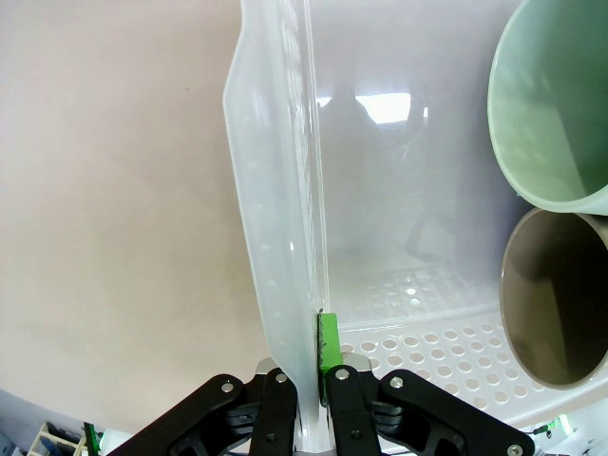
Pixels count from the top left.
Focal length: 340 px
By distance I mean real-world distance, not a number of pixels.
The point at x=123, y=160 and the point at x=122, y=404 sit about 23.4 centimeters from each other.
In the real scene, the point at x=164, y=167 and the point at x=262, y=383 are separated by 11.5 centimeters, point to point.
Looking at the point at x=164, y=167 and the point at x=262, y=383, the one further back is the point at x=164, y=167.
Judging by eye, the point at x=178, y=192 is 16.7 centimeters from the camera.
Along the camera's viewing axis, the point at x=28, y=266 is 19.3 centimeters out.
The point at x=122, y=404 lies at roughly 26.0 centimeters from the camera.
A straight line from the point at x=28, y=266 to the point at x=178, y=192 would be 14.6 centimeters long.
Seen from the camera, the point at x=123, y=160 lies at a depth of 15.9 centimeters.
